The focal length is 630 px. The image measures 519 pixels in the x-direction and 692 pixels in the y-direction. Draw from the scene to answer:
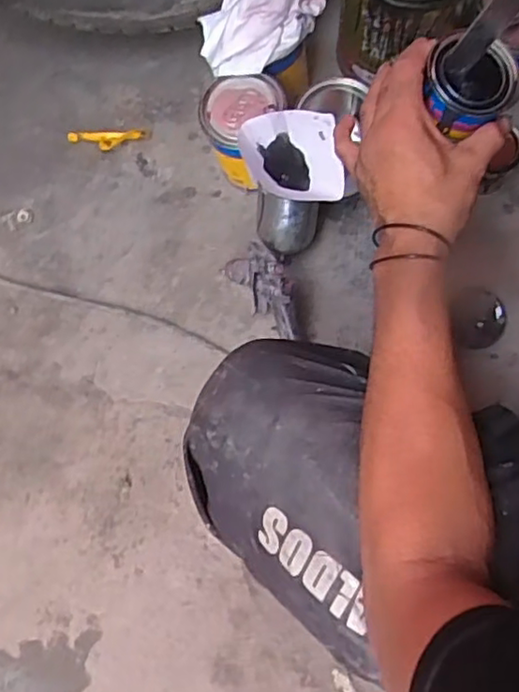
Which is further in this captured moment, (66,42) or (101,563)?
(66,42)

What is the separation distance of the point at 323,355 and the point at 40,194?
584 millimetres

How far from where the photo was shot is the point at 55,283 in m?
0.867

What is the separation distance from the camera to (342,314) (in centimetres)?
81.5

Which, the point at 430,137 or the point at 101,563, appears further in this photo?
the point at 101,563

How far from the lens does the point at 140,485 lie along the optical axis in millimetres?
796

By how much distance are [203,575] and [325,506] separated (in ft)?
1.308

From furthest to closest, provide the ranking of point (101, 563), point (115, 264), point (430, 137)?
point (115, 264) > point (101, 563) > point (430, 137)

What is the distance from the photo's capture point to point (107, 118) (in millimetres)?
915

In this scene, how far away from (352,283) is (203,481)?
41.5 cm

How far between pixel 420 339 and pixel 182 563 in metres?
0.493

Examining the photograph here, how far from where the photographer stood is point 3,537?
789 mm

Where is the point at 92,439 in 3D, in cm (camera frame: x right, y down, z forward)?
(-20.6, 11.5, 80.4)

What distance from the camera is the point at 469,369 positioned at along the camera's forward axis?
2.584ft

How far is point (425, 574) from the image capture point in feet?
1.123

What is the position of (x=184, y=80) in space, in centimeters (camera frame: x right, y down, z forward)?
(-10.9, -38.2, 88.2)

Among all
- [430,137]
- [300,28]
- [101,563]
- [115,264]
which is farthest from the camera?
[115,264]

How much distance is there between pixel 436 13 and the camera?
26.17 inches

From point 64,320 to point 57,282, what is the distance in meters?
0.054

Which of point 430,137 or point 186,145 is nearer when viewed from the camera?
point 430,137

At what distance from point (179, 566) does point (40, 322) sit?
1.206ft

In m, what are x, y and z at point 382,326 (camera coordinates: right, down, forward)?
(0.086, -0.014, 0.434)

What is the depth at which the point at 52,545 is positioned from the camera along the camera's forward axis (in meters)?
0.785
